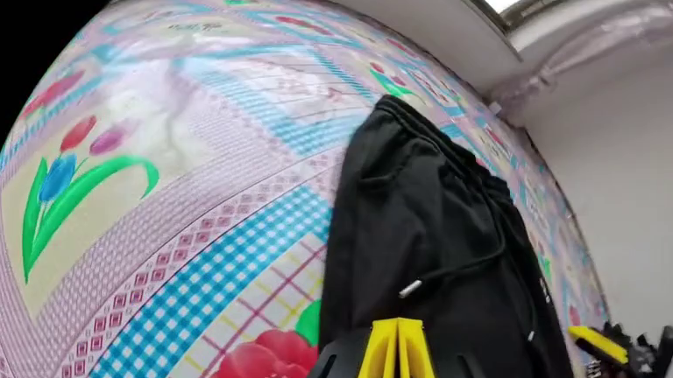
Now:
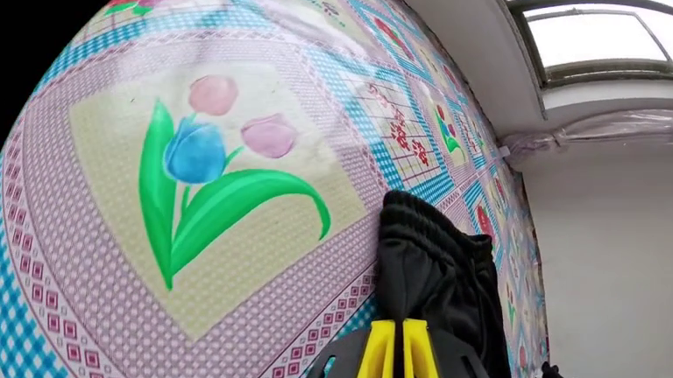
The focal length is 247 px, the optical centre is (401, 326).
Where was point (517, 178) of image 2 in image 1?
[521, 133]
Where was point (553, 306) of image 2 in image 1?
[598, 259]
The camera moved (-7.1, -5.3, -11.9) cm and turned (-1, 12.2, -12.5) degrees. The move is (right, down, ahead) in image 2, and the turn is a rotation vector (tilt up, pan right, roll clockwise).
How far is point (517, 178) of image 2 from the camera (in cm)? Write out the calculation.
In image 1: (521, 133)
Lens distortion: too large to triangulate
Estimated depth ≈ 156.5 cm
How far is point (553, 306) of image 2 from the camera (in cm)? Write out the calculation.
In image 1: (598, 259)
Lens distortion: too large to triangulate
Estimated depth ≈ 155.0 cm
